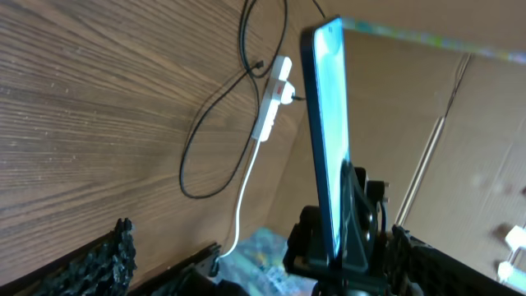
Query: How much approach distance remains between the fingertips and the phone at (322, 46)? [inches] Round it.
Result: 3
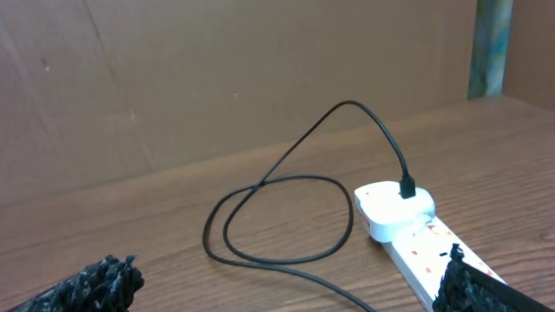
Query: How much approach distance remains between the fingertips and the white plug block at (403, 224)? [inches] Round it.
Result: 7
